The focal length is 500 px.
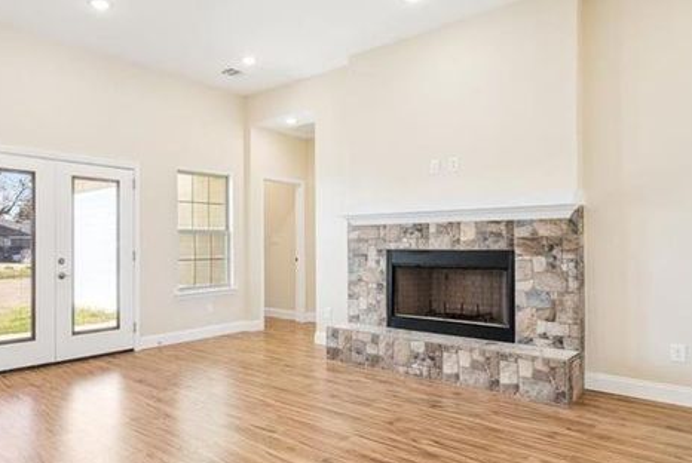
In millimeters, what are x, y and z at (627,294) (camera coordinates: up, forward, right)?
(-535, 4447, 2145)

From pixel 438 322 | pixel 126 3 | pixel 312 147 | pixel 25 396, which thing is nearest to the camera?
pixel 25 396

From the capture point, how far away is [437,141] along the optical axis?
5.16m

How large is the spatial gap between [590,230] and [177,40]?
417 cm

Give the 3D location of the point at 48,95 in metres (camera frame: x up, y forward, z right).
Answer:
(1.36, 4.70, -3.00)

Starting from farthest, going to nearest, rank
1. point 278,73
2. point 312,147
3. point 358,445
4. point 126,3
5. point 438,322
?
point 312,147, point 278,73, point 438,322, point 126,3, point 358,445

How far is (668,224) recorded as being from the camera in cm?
434

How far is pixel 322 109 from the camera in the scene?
636 centimetres

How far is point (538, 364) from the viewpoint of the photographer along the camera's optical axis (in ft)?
13.6

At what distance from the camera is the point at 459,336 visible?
16.0 ft

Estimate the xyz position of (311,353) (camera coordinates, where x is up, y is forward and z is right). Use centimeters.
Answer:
(-139, 556, -44)

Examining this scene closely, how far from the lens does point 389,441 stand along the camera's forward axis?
3.10 meters

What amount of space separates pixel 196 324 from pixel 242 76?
316 cm

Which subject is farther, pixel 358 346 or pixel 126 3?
pixel 358 346

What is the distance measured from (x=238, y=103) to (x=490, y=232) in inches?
156

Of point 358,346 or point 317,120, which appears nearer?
point 358,346

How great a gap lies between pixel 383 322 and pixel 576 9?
3109 millimetres

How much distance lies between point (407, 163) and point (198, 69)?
2.69 m

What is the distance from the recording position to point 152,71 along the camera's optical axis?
5767 mm

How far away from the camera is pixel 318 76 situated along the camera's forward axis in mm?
6392

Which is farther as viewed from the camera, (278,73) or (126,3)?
(278,73)

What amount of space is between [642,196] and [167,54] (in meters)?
4.59

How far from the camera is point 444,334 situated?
4.97 meters
